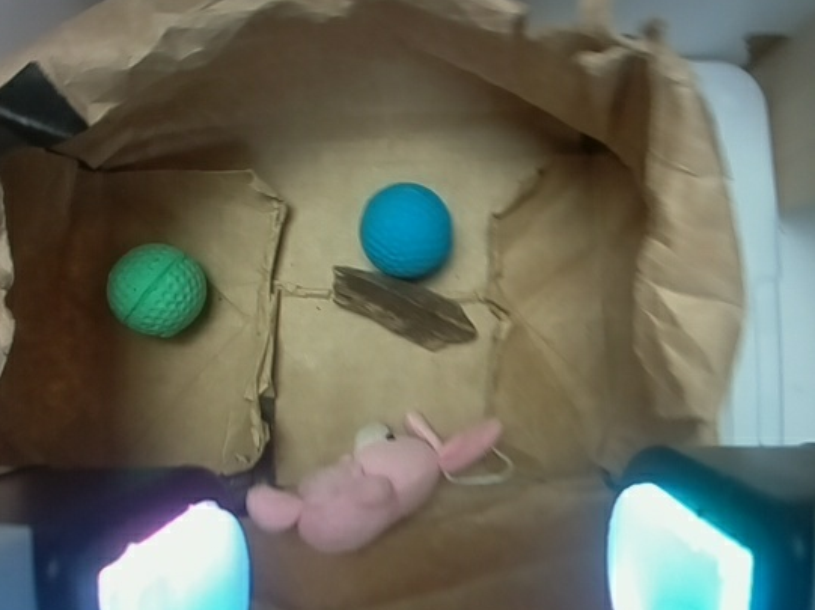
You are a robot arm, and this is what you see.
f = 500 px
Rotate the picture 270 degrees clockwise. Does the blue ball at (407, 229) end up above or below the green ball at (157, 291)?
1. below
2. above
Answer: 2.
If this image were a map with north pointing down, which of the pink plush toy or the blue ball at (407, 229) would lie further north?
1. the pink plush toy
2. the blue ball
Answer: 1.
Quick one: tapping the wood chip at (404, 308) to move it farther from the green ball at (157, 291). left or right side, as seen in the image?
1. left
2. right
Answer: 1.
